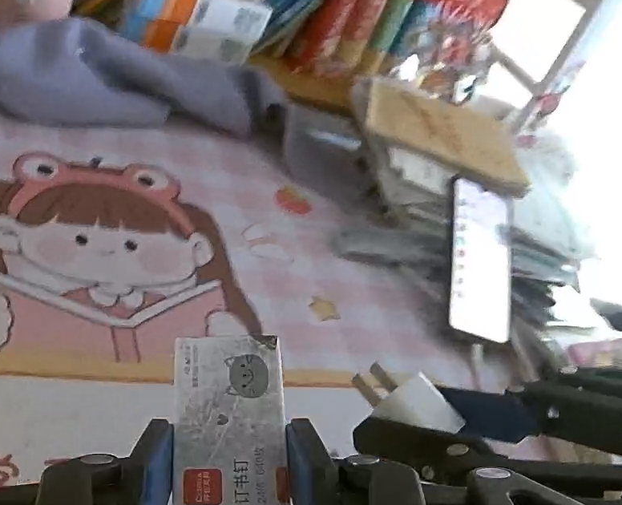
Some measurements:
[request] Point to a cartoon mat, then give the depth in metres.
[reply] (x=106, y=249), 0.408 m
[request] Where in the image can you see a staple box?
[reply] (x=230, y=434)
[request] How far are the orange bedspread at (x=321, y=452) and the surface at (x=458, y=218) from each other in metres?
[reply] This image doesn't seem to have an orange bedspread in it.
